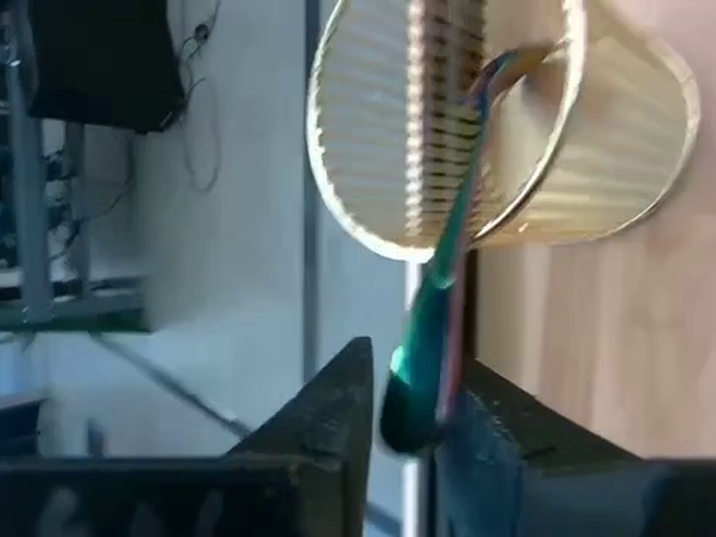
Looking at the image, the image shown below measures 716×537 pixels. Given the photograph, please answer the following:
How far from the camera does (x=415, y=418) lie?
0.09 metres

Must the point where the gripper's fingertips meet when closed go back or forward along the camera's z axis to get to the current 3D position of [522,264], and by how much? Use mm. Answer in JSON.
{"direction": "forward", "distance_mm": 100}

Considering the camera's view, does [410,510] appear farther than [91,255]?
No

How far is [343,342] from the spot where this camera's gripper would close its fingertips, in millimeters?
1461

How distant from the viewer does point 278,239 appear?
1.75m

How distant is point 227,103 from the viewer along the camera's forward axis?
1885 millimetres

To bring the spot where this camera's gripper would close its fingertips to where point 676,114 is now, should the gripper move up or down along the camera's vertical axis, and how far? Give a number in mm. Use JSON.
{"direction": "up", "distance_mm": 72}

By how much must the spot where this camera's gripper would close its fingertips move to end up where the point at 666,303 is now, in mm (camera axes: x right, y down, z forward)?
(101, -8, 63)

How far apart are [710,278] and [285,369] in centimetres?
171.5

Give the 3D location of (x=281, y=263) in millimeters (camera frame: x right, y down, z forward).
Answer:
(-278, -19, 1749)

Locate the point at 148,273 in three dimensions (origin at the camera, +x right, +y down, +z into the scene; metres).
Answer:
(-1.129, 0.028, 2.586)

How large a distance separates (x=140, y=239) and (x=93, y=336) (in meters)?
1.10

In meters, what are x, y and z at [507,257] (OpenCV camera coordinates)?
(0.066, -0.005, 0.213)

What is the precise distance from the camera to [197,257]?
218.6 cm

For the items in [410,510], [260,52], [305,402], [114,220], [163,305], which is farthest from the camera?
[114,220]

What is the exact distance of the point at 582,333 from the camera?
0.636 feet

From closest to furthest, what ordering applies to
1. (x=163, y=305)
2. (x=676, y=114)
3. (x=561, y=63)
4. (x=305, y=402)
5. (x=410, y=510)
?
(x=305, y=402) → (x=676, y=114) → (x=561, y=63) → (x=410, y=510) → (x=163, y=305)

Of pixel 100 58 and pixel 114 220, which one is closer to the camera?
pixel 100 58

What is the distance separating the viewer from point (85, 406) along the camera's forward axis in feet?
11.65

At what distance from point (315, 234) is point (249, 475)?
1.57 m

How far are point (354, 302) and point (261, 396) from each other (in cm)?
69.8

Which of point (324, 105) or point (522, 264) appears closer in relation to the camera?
point (324, 105)

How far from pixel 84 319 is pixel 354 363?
2.89m

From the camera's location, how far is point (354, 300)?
1498 mm

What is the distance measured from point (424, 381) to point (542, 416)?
0.074 ft

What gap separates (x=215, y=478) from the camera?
0.04 metres

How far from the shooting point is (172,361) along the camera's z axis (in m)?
2.49
